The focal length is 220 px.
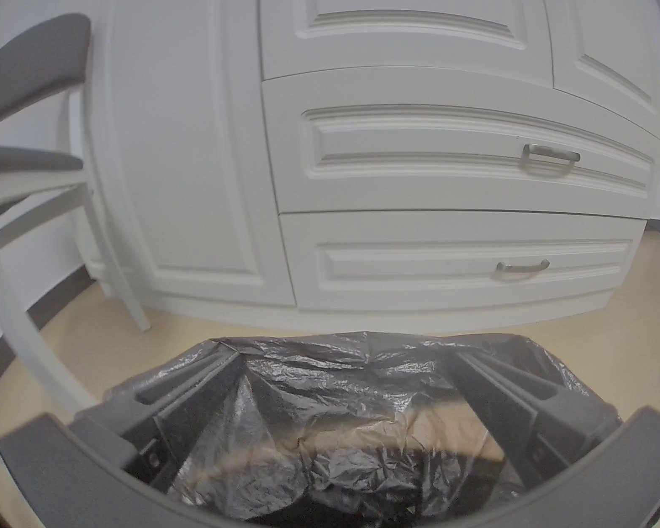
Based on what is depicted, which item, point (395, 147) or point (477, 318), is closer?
point (395, 147)

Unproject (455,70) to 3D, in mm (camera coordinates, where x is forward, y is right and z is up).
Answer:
(172, 146, 223)

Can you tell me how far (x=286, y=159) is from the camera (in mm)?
265

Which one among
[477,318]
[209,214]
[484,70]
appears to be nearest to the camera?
[484,70]

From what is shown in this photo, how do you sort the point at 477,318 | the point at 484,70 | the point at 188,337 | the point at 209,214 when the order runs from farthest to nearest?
the point at 188,337
the point at 477,318
the point at 209,214
the point at 484,70

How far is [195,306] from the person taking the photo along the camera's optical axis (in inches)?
18.70

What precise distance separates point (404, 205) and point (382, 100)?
13.6 centimetres

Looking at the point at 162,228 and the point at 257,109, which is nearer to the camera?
the point at 257,109

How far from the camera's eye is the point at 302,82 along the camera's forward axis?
209mm

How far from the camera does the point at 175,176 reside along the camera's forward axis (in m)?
0.301

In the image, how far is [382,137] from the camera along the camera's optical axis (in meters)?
0.232

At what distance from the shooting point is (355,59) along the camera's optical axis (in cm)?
18.9

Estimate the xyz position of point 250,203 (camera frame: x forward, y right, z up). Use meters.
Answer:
(0.308, -0.119, 0.088)

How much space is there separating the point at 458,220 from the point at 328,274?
215 mm

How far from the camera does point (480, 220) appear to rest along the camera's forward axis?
10.50 inches

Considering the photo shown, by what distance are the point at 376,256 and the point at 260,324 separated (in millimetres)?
296

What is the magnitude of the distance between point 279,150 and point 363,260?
197mm

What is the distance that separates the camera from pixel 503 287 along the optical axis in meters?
0.320

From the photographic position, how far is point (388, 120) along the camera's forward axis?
0.221 metres

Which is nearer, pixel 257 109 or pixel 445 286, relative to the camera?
pixel 257 109

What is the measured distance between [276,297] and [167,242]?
250 millimetres

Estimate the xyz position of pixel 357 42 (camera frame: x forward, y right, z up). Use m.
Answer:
(0.176, 0.029, 0.254)

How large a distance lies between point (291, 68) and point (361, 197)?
19.0 centimetres
